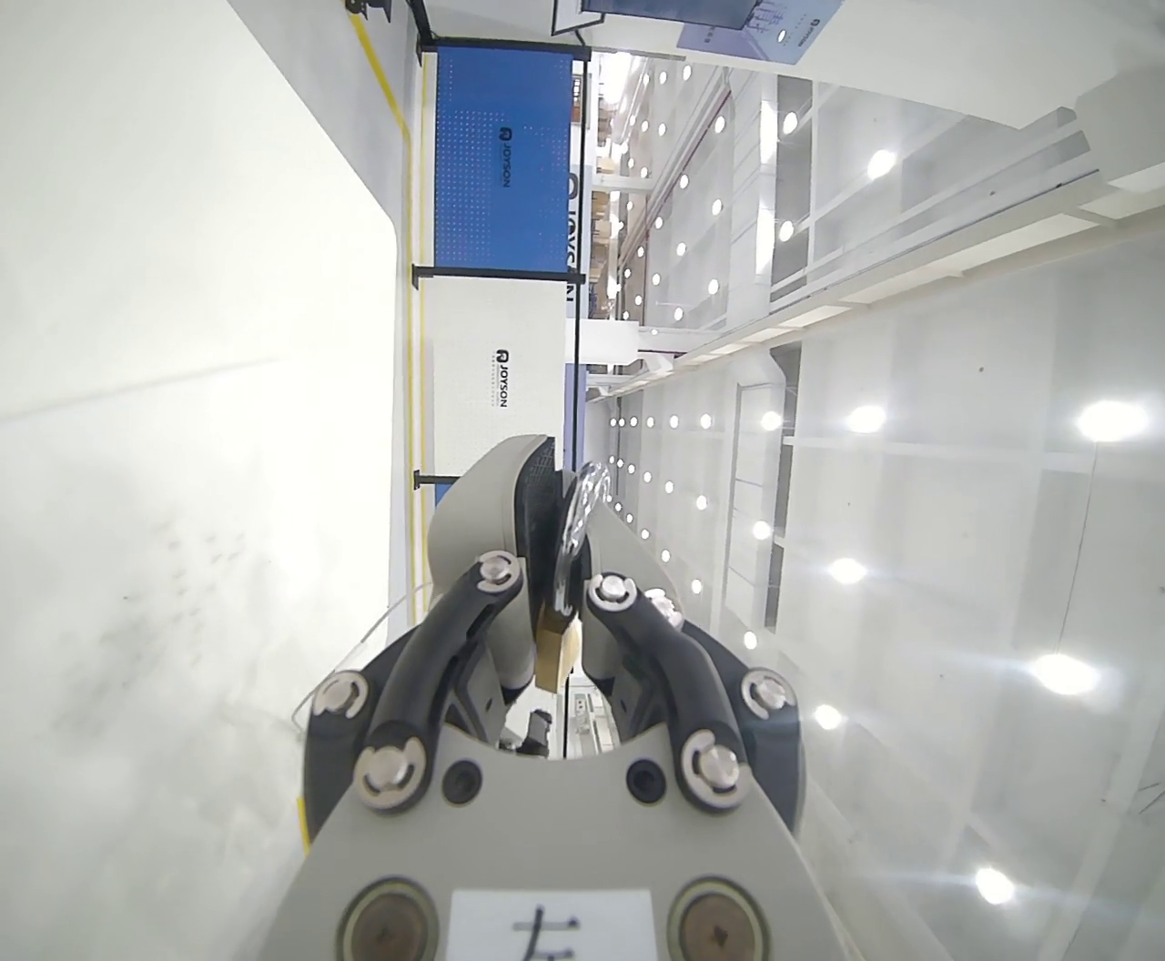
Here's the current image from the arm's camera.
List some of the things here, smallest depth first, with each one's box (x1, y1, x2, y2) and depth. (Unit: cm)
- blue partition panel: [434, 47, 572, 271], 265.1 cm
- white partition panel: [423, 278, 564, 475], 293.1 cm
- ceiling light: [975, 867, 1016, 905], 320.0 cm
- ceiling light: [867, 149, 897, 180], 390.8 cm
- ceiling light: [846, 405, 886, 433], 443.0 cm
- ceiling light: [827, 558, 867, 585], 458.0 cm
- ceiling light: [814, 704, 844, 731], 474.0 cm

